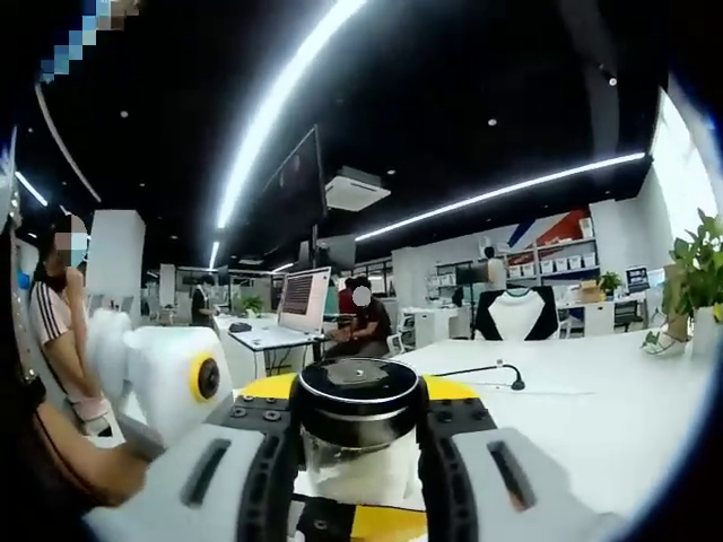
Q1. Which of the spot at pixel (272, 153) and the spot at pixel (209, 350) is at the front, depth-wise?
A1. Looks like the spot at pixel (209, 350).

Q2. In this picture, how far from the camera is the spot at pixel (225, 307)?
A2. 4.06 m or so.

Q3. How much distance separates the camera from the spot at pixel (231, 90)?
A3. Its depth is about 1.48 m.

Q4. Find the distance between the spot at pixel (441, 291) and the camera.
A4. It's 5.71 m away.

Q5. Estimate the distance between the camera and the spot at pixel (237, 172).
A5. 2.58 m.

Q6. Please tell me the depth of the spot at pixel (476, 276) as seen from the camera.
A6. The camera is 3.64 m from the spot at pixel (476, 276).

